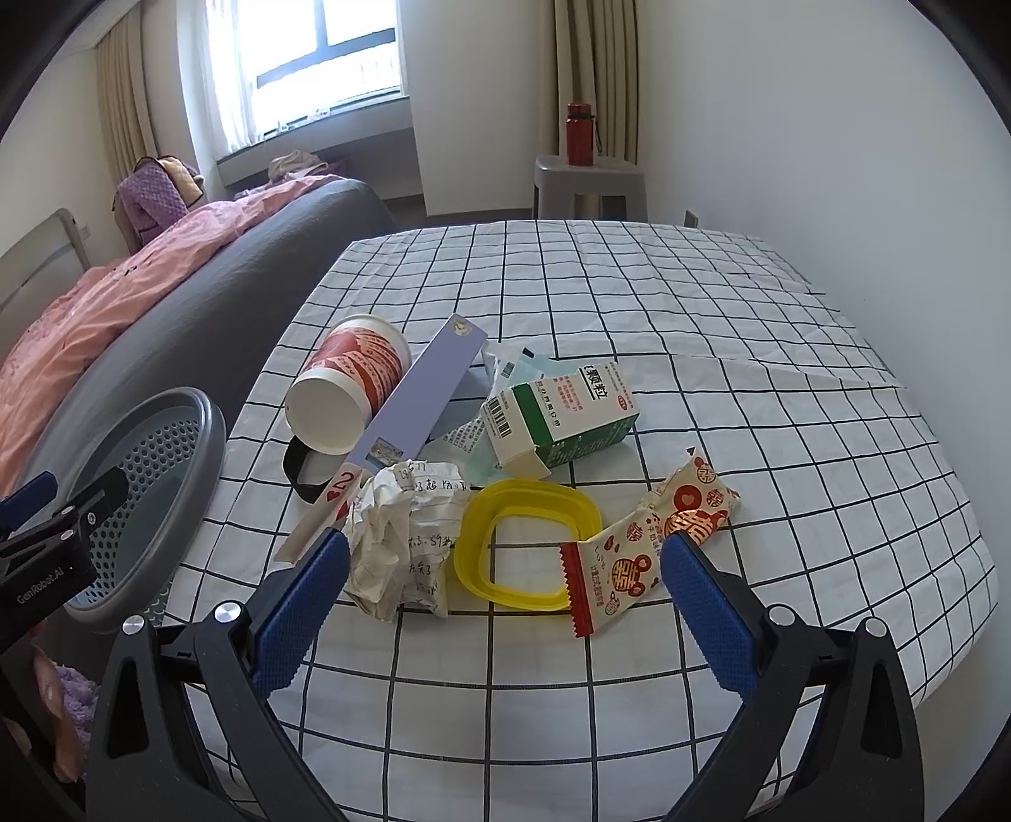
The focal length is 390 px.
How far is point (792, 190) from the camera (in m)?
0.509
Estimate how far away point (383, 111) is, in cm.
150.1
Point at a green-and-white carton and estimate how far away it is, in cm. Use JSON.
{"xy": [542, 423], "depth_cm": 20.2}
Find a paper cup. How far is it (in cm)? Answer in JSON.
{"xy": [363, 358], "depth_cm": 22.0}
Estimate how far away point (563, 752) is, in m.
0.124
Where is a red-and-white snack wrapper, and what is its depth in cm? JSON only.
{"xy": [608, 569], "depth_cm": 16.4}
